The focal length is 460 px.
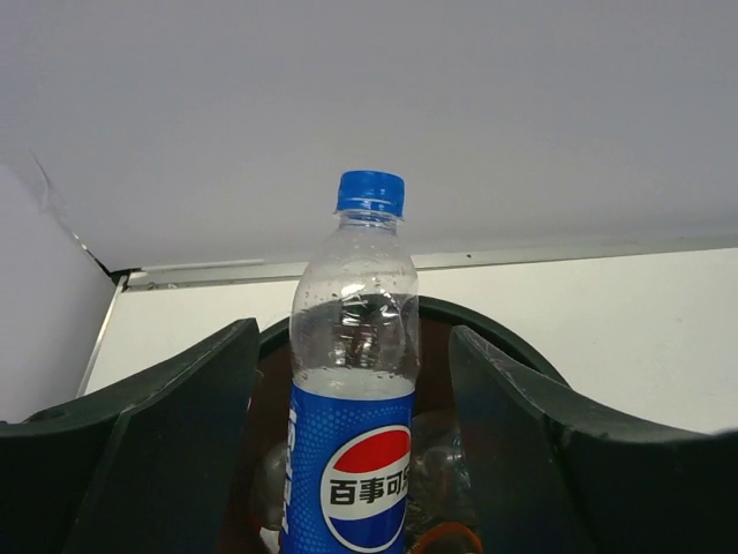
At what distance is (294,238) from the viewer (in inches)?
22.32

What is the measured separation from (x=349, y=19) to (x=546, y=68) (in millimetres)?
168

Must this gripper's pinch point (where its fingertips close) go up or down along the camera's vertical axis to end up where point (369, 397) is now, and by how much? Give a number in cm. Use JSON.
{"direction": "down", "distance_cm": 2.1}

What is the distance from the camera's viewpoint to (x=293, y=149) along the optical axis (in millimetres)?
450

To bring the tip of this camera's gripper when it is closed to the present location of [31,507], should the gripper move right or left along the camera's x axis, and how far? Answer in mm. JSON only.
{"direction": "left", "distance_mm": 37}

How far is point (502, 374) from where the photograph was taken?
0.099m

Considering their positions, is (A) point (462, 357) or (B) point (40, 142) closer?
(A) point (462, 357)

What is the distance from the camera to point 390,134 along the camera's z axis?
0.434 meters

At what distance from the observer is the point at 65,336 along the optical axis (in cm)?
54.1

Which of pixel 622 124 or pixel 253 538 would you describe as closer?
pixel 253 538

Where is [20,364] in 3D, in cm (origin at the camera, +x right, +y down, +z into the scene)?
(-36.7, 8.7, 47.4)

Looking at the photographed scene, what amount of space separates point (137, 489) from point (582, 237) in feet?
1.907

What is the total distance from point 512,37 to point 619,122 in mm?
146

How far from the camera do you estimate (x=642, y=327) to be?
48.7 cm

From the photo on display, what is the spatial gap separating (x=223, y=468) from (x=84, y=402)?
4.9cm

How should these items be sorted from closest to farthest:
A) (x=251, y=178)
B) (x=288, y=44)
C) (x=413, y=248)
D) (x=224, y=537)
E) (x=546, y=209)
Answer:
1. (x=224, y=537)
2. (x=288, y=44)
3. (x=251, y=178)
4. (x=546, y=209)
5. (x=413, y=248)

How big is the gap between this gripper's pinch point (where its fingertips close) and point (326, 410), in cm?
2.7

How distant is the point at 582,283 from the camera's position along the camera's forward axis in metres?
0.527

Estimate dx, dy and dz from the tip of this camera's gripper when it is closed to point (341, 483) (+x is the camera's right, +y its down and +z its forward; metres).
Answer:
(-0.003, 0.050, 0.001)

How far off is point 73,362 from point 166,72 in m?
0.374

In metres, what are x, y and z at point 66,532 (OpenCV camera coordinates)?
(-0.042, 0.035, 0.063)

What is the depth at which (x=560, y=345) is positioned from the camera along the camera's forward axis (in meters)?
0.484

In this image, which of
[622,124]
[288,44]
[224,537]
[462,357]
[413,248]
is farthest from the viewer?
[413,248]

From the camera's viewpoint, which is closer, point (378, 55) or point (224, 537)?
point (224, 537)

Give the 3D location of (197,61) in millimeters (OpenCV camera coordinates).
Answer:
(-140, -183, 373)

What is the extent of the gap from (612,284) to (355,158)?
329mm

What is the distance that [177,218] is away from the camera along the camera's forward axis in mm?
535
